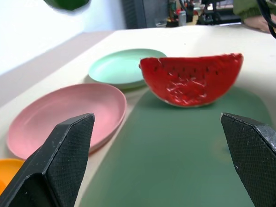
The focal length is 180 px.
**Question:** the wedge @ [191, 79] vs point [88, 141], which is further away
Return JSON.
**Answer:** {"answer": "wedge @ [191, 79]"}

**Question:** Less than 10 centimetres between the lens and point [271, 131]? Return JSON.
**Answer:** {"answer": true}

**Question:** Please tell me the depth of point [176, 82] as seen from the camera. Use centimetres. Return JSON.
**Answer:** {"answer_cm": 29.2}

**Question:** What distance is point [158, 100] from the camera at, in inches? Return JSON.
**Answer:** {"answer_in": 13.1}

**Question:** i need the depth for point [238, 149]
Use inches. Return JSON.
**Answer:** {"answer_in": 3.3}

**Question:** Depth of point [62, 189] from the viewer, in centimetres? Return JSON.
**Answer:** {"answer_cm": 6.4}

